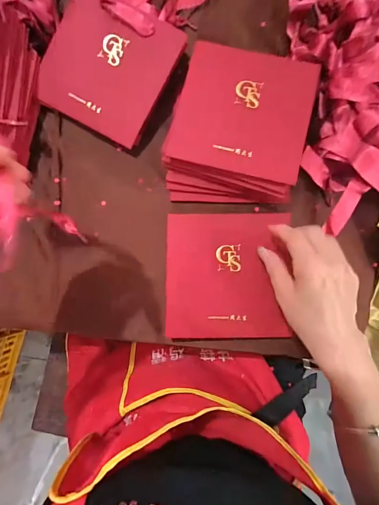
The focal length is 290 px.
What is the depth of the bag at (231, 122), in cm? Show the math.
Edge pixels: (178, 97), (308, 126)
Real size ≈ 14.3 cm
Size in pixels = √((308 − 178)² + (126 − 97)²) = 133 px
Distance = focal length × real size / size in pixels = 290 × 14.3 / 133 = 31.2 cm
